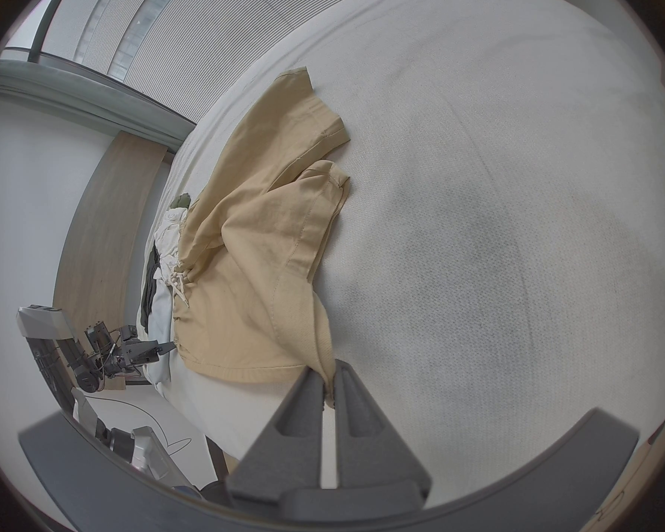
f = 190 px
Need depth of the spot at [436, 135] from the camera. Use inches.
4.9 inches.

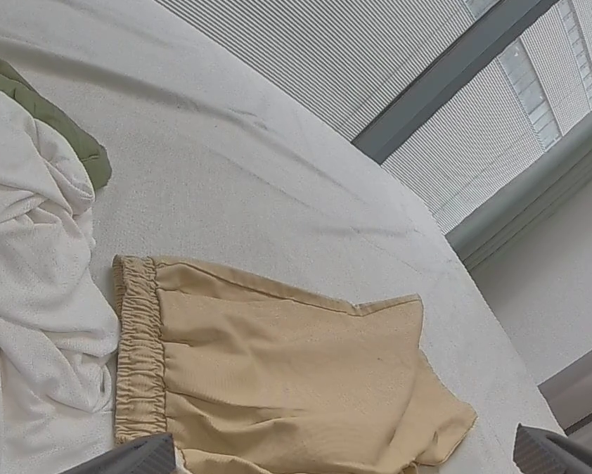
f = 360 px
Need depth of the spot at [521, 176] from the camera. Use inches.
64.8 inches.

